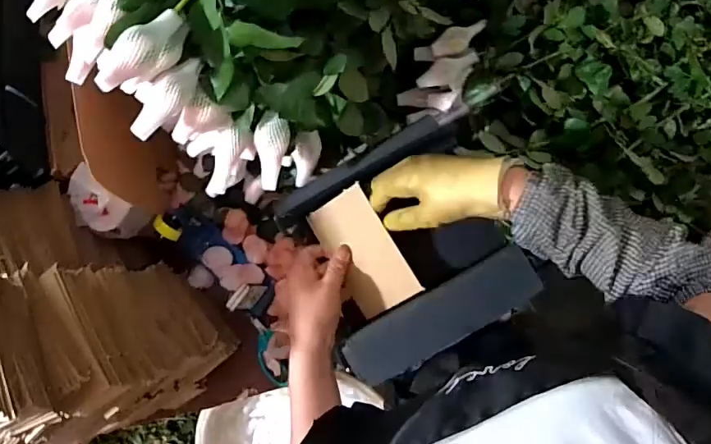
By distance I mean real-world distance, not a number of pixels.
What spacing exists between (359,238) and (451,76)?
25.0 cm

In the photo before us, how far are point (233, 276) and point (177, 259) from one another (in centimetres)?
10.4

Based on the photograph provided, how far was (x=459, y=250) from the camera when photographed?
1.910 feet

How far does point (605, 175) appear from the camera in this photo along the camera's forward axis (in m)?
0.582

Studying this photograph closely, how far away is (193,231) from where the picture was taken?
77.2cm

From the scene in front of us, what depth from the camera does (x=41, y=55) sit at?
0.605 metres

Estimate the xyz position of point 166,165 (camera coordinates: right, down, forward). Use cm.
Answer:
(-29.5, -7.9, 74.5)

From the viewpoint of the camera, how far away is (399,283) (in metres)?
0.571

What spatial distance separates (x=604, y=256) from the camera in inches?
16.46

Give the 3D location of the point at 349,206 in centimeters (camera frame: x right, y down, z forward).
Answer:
(-0.7, -1.8, 58.1)

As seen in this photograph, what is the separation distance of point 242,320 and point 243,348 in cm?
4.7

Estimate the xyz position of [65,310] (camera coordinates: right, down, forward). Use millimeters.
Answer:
(-309, 107, 474)

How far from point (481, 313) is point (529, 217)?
12.8 centimetres

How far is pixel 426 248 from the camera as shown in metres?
0.604

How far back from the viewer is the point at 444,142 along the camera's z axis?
0.586 metres

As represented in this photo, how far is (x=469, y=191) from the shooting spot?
18.35 inches

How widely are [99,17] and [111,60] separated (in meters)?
0.053
